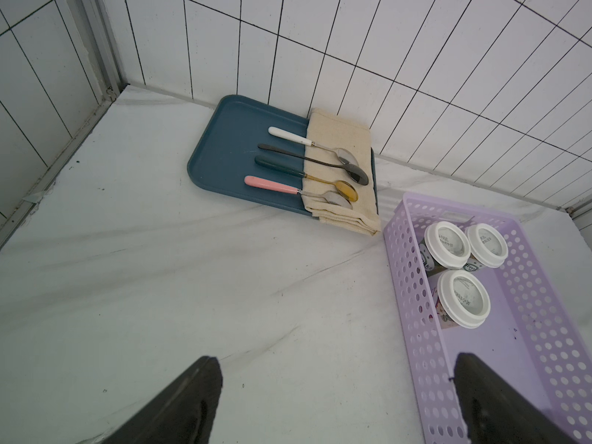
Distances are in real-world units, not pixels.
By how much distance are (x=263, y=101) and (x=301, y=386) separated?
1.491 feet

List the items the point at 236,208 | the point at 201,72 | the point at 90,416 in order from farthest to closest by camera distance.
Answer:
the point at 201,72, the point at 236,208, the point at 90,416

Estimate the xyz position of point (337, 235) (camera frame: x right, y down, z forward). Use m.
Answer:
(0.071, 0.020, 0.399)

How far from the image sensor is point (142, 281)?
30.3 centimetres

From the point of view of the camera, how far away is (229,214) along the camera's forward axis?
14.69 inches

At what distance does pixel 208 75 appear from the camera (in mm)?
471

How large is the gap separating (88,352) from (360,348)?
0.285m

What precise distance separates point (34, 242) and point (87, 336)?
11.7cm

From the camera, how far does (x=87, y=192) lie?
346 mm

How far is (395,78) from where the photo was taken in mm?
428

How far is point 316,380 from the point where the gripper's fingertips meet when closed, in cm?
22.7

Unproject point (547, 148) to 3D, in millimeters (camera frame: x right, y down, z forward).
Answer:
(595, -164, 515)

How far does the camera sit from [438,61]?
15.72 inches

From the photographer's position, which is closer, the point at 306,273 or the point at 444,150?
the point at 306,273

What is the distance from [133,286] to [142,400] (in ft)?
0.349

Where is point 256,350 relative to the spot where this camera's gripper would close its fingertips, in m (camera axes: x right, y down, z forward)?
(-0.056, 0.085, 0.194)

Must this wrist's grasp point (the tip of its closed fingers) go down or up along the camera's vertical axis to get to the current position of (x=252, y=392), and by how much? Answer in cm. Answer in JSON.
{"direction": "down", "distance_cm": 11.6}

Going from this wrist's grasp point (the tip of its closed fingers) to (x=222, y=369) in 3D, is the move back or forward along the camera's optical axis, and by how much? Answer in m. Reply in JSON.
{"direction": "forward", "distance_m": 0.179}

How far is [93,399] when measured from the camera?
244mm

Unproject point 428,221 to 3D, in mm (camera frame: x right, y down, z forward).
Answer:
(220, -1, 385)

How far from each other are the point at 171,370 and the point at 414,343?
11.01 inches

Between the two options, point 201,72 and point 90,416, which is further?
point 201,72

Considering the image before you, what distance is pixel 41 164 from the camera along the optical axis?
37.6 cm

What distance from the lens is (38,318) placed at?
0.266 metres

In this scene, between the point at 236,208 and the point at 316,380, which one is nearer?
the point at 316,380

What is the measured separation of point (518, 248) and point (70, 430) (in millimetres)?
609

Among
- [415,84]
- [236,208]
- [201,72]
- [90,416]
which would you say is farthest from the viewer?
[201,72]
